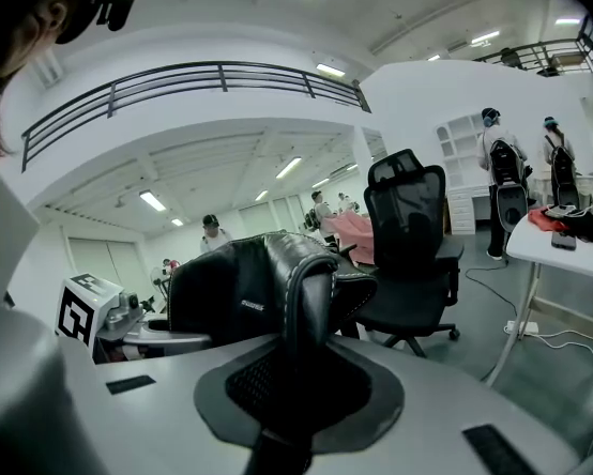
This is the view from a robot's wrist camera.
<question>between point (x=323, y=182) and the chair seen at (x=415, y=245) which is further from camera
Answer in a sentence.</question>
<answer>Ranking point (x=323, y=182) and the chair seen at (x=415, y=245) by depth, the farther comes out as point (x=323, y=182).</answer>
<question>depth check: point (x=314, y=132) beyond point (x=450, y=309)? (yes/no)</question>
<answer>Yes</answer>
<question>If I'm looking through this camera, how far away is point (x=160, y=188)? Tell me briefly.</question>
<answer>Point (x=160, y=188) appears at a camera distance of 264 cm.</answer>
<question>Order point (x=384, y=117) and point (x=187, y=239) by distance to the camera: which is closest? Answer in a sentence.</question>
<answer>The nearer to the camera, of point (x=384, y=117) and point (x=187, y=239), is point (x=384, y=117).</answer>
